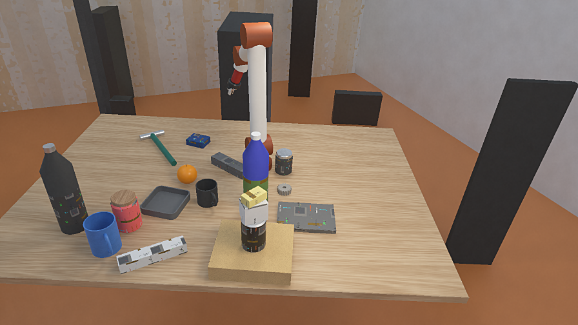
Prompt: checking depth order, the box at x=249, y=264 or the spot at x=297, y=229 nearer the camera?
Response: box at x=249, y=264

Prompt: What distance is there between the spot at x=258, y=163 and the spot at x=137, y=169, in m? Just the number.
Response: 0.62

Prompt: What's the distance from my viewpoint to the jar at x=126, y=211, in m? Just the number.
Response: 1.22

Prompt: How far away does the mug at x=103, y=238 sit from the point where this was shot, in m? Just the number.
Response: 1.14

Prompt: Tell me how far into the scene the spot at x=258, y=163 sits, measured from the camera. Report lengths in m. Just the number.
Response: 1.25

